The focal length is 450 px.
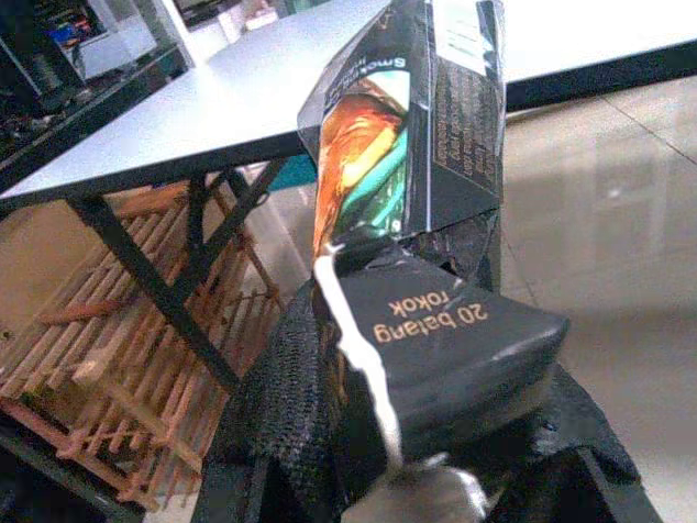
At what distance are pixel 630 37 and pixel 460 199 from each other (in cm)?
29.8

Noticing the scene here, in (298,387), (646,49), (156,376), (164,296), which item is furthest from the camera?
(156,376)

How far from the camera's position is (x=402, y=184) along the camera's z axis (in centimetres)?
7.1

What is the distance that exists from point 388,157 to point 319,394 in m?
0.039

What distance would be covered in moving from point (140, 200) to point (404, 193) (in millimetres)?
1071

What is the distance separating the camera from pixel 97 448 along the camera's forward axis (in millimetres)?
779

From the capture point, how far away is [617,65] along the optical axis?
266 mm

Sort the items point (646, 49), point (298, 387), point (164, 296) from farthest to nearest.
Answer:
point (164, 296)
point (646, 49)
point (298, 387)

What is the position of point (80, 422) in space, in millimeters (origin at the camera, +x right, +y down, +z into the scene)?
(-481, 290, 810)

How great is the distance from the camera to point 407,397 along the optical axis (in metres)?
0.054

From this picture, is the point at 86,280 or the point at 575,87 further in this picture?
the point at 86,280

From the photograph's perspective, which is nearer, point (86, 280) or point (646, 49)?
point (646, 49)

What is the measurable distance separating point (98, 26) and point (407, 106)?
134.7 centimetres

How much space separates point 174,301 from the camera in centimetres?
67.6

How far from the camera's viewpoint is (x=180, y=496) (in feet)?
3.015

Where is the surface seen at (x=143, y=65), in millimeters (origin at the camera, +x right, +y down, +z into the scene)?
(-527, -506, 1156)

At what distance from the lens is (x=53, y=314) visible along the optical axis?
2.529 ft

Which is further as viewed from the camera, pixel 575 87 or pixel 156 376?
pixel 156 376

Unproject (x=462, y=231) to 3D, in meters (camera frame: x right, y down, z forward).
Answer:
(0.018, -0.005, 0.072)

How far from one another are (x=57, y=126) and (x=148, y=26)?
1.662ft

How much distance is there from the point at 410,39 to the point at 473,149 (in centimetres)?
2.7

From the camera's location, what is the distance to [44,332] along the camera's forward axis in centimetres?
76.7

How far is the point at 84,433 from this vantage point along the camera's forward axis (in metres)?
0.797
